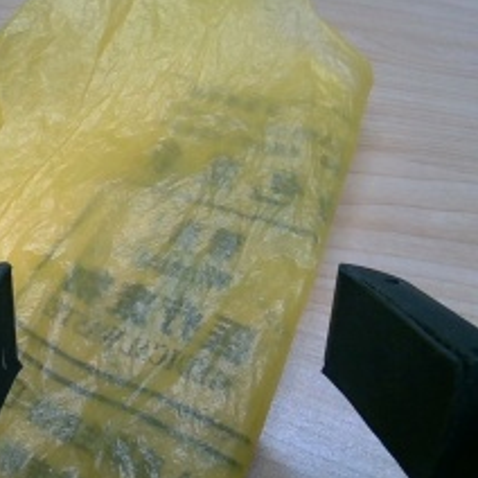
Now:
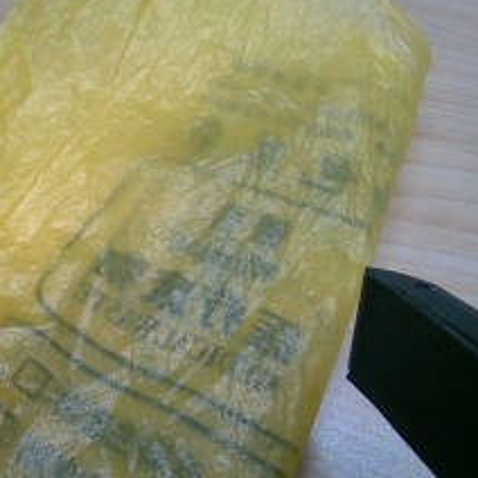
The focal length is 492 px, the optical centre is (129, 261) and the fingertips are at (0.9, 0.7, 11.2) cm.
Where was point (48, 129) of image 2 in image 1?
[19, 159]
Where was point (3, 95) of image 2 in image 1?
out of view
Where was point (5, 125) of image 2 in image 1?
out of view
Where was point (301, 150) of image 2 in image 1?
[251, 168]
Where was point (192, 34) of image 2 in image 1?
[151, 66]
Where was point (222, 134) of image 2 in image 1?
[179, 156]
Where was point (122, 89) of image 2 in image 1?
[87, 119]
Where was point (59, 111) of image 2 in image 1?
[29, 142]
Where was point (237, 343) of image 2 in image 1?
[194, 347]
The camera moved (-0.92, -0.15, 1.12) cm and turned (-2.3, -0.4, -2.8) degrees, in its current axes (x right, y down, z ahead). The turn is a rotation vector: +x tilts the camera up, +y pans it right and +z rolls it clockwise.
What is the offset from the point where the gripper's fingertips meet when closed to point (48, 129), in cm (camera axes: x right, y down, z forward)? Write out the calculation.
Same point in image 1: (19, 159)
Lens distortion: small
With the camera's turn undone = (19, 159) rotated by (2.3, 0.4, 2.8) degrees = (27, 133)
Disparity in x = 27 − 48 = -21 px
Pixels from centre = 27 − 129 = -102 px
Depth = (focal length × move right − pixels from centre × move ahead) / disparity = (492 × (-0.92) − (-102) × 1.12) / (-21) = (-452.64 − (-114.24)) / (-21) = -338.4 / (-21) = 16.1 cm
Right of the camera = (x − centre x) × depth / focal length = (48 − 129) × 16.1 / 492 = -2.7 cm
Down from the camera = (y − centre y) × depth / focal length = (129 − 261) × 16.1 / 492 = -4.3 cm
Offset = (right, down, depth) − fingertips = (-2.7, -4.3, 16.1) − (0.9, 0.7, 11.2) = (-3.6, -5.0, 4.9) cm
Is that point where the fingertips would close? no
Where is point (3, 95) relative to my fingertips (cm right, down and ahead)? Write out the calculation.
Same point in image 1: out of view, so can't triangulate
Depth ≈ 15.9 cm
Right of the camera = (x − centre x) × depth / focal length = (3 − 129) × 15.9 / 492 = -4.1 cm
Down from the camera = (y − centre y) × depth / focal length = (95 − 261) × 15.9 / 492 = -5.4 cm
Offset = (right, down, depth) − fingertips = (-4.1, -5.4, 15.9) − (0.9, 0.7, 11.2) = (-5.0, -6.1, 4.7) cm
Is that point where the fingertips would close? no
